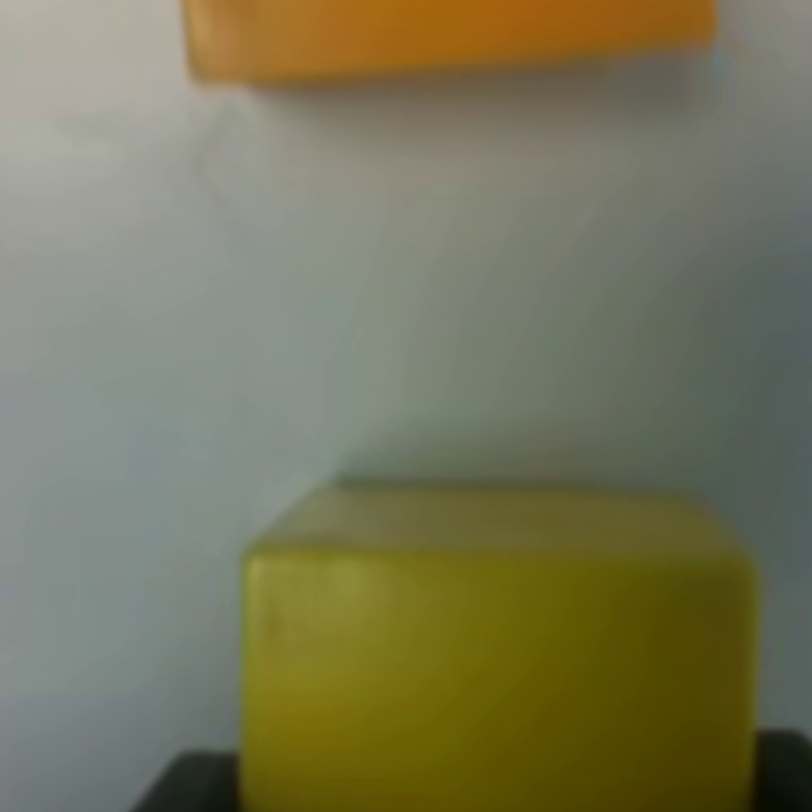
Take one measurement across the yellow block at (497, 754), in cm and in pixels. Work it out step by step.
Real size ~ 4.4 cm
Opposite edges: (242, 754), (751, 754)
Size in the image = 751 - 242 = 509 px
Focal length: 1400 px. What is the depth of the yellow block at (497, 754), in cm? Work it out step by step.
Distance = focal length * real size / size in the image = 1400 * 4.4 / 509 = 12.1 cm
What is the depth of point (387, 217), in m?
0.15
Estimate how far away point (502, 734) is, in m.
0.12
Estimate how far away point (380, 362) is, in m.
0.15
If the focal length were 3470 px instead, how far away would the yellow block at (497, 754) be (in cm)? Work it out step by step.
Distance = focal length * real size / size in the image = 3470 * 4.4 / 509 = 30.0 cm
